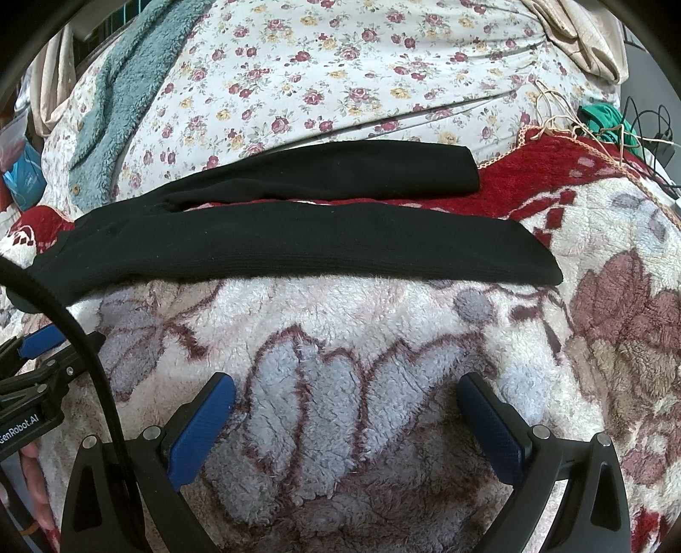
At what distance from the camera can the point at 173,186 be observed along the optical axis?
11.66 inches

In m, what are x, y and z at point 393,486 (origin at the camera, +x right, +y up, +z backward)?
(0.018, -0.066, -0.076)

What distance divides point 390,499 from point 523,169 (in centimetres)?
34.6

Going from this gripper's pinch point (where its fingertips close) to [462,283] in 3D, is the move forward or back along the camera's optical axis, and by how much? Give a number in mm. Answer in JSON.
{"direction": "forward", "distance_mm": 26}

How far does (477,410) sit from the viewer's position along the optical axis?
0.08 m

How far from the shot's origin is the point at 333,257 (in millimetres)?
158

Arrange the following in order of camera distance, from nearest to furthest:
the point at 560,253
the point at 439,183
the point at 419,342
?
the point at 419,342 < the point at 560,253 < the point at 439,183

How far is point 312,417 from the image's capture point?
0.317 ft

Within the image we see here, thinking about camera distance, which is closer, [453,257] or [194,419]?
[194,419]

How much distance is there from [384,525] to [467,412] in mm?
54

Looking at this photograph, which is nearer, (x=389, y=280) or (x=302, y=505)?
(x=302, y=505)

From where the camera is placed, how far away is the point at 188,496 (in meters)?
0.07

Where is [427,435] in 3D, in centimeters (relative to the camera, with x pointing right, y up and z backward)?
(3.3, -5.2, -8.9)

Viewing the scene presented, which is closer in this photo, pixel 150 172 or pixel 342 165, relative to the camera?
pixel 342 165

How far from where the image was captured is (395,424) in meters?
0.09

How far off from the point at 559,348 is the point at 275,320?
17.2 cm

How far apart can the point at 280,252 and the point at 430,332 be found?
98mm

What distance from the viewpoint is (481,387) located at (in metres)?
0.09

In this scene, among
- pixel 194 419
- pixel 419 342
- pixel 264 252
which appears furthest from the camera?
pixel 264 252

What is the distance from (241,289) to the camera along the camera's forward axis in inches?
5.76

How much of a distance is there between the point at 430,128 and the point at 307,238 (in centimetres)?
26.3

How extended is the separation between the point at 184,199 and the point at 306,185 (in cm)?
15.7

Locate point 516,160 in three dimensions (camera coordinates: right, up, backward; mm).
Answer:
(221, 180, -244)

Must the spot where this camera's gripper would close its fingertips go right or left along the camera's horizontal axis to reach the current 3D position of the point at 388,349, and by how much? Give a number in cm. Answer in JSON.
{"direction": "right", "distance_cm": 2.0}

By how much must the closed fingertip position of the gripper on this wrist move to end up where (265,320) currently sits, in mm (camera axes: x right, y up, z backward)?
(-41, 27, -2)

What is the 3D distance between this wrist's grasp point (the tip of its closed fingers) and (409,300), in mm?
54

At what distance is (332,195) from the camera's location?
27.2cm
